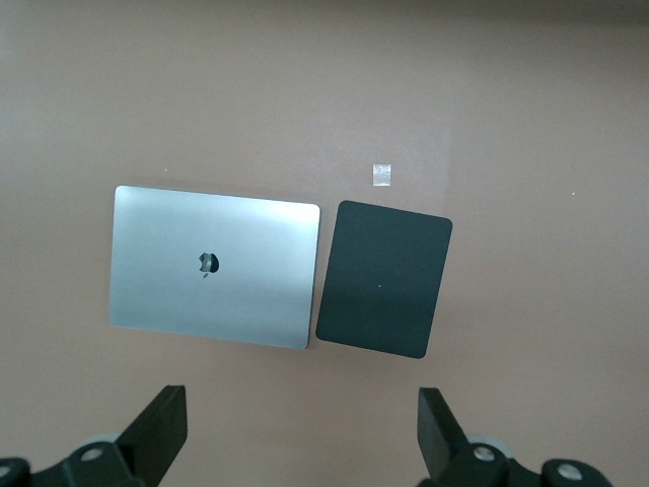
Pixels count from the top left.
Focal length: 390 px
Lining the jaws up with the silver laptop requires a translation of 15.2 centimetres to the left and 0.0 centimetres up.
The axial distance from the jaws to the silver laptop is 40.4 centimetres.
